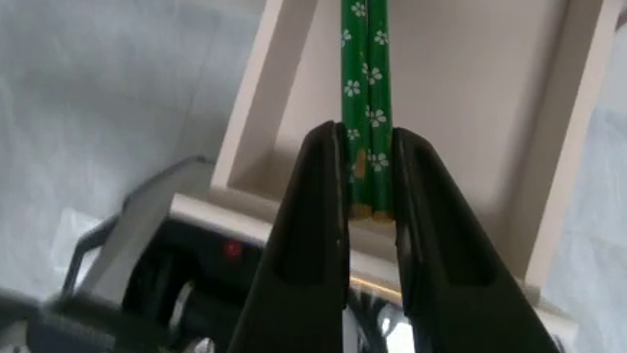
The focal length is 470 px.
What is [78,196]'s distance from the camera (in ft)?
3.48

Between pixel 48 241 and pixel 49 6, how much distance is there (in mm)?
528

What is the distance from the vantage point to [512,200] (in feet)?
1.81

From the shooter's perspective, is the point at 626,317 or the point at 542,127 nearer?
the point at 542,127

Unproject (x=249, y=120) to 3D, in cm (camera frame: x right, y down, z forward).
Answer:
(-6.5, -5.7, 47.8)

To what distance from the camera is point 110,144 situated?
1.03 metres

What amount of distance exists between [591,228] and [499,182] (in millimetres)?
403

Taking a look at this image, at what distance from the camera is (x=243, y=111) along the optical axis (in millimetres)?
468

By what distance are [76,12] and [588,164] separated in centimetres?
110.3

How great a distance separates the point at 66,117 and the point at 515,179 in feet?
3.09

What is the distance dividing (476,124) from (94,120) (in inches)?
32.79

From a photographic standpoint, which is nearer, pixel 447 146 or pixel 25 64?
pixel 447 146

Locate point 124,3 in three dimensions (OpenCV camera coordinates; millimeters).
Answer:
(-413, -378, 1022)

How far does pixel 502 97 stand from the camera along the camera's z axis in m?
0.55

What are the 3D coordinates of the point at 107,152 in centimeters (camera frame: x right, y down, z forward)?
(-44.7, -5.4, 103.4)

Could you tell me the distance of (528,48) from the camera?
52.7cm

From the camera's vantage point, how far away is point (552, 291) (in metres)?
0.86

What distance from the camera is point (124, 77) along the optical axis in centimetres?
102.3

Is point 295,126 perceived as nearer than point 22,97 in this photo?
Yes

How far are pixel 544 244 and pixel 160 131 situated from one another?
2.669 ft

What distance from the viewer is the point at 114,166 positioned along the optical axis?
103.4 centimetres
